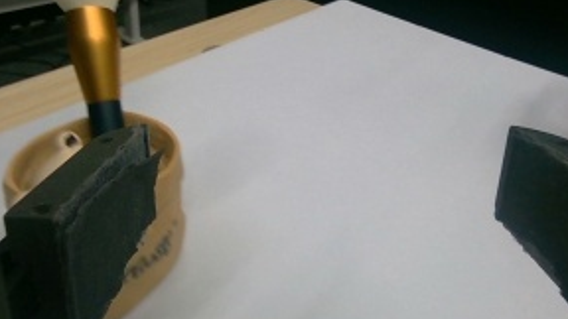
(1) Say the gold ferrule is blown leftward. Does it drift toward the edge or the middle of the image?
Solution: the edge
(2) Which side should I shove the gold ferrule from, left or right, so it slides out of the frame across the more distant side edge?
Solution: left
